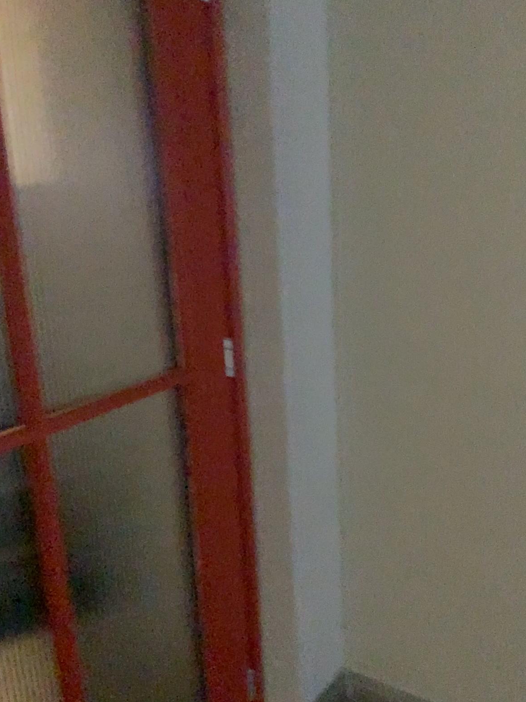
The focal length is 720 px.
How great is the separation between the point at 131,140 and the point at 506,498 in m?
1.22

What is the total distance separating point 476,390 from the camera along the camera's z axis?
1.69 meters

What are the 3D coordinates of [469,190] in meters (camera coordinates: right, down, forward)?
(0.46, -0.36, 1.60)

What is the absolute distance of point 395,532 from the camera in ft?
6.30

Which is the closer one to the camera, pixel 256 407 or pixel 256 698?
pixel 256 407

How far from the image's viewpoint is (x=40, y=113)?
1700 millimetres

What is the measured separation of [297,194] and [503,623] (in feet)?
3.88

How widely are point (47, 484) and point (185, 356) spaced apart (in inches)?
16.6

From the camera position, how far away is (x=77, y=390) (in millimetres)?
1785

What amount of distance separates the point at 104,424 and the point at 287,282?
603 mm

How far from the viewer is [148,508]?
188 cm

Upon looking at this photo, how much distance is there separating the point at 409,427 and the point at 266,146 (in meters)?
0.79

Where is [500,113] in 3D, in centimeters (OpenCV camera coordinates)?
(51, -51, 152)

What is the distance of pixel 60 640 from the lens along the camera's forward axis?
131cm

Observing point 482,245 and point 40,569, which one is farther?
point 482,245

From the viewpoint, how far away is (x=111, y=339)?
5.88ft

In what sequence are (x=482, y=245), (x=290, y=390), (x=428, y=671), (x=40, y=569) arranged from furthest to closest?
(x=428, y=671)
(x=290, y=390)
(x=482, y=245)
(x=40, y=569)

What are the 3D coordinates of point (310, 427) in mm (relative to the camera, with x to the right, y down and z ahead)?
(123, 198, 1840)

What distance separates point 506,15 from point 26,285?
1138 millimetres

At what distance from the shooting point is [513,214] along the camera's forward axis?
5.08ft

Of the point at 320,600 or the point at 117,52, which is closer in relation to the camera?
the point at 117,52

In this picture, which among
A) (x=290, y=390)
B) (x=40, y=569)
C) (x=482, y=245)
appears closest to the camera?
(x=40, y=569)

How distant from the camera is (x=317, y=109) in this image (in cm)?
172
